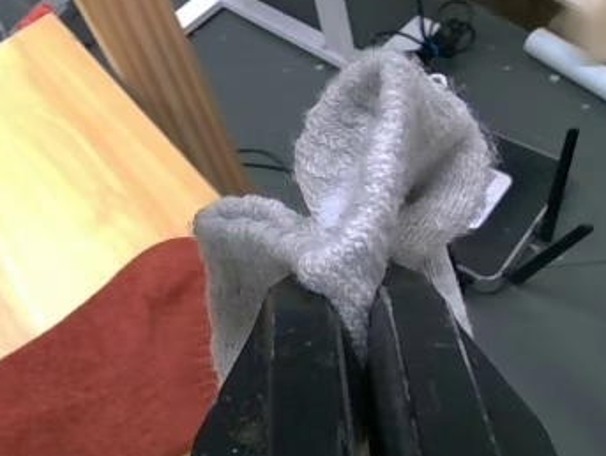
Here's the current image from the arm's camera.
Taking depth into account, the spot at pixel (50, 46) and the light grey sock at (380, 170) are 40.1 centimetres apart.
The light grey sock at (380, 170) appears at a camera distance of 9.3 centimetres.
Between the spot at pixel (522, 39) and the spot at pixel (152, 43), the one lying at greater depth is the spot at pixel (522, 39).
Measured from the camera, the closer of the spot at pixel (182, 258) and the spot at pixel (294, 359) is the spot at pixel (294, 359).
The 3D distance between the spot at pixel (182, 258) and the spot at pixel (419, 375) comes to 24.6 centimetres.
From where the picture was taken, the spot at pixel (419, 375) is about 7.0 centimetres away.
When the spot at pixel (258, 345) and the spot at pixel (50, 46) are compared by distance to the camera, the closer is the spot at pixel (258, 345).
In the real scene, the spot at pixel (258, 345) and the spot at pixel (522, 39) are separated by 119.3 centimetres, point to point.
